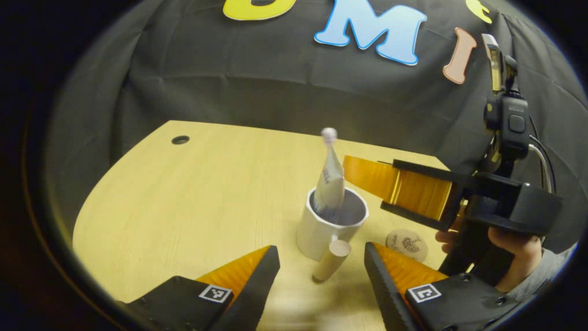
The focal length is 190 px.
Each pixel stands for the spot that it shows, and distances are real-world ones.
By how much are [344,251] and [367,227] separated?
182mm

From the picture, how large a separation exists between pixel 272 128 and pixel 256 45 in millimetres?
372

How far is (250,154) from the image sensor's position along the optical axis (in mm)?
483

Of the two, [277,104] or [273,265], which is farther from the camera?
[277,104]

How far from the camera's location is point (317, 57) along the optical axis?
536 mm

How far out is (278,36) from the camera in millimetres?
500

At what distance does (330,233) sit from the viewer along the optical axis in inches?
8.02

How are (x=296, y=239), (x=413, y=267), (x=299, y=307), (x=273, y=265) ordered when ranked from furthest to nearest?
(x=296, y=239), (x=299, y=307), (x=273, y=265), (x=413, y=267)

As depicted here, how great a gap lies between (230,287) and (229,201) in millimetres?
265

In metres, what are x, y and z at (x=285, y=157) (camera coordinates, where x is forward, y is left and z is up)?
(0.496, 0.022, 0.024)

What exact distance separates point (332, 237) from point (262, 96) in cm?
60.1

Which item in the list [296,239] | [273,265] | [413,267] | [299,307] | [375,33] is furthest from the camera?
[375,33]

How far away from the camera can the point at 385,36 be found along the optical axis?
0.45 m

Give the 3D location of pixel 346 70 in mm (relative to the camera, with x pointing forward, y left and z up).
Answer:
(553, -168, 381)

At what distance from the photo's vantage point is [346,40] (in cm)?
48.4

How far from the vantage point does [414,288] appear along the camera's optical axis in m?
0.06

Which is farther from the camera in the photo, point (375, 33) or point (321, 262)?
point (375, 33)

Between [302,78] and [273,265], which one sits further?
[302,78]

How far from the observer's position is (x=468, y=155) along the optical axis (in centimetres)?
50.3

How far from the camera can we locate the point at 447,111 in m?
0.52

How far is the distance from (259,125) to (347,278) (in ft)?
2.09

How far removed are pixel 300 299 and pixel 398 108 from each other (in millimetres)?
729

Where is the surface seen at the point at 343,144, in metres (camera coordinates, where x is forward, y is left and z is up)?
(0.640, -0.174, 0.086)
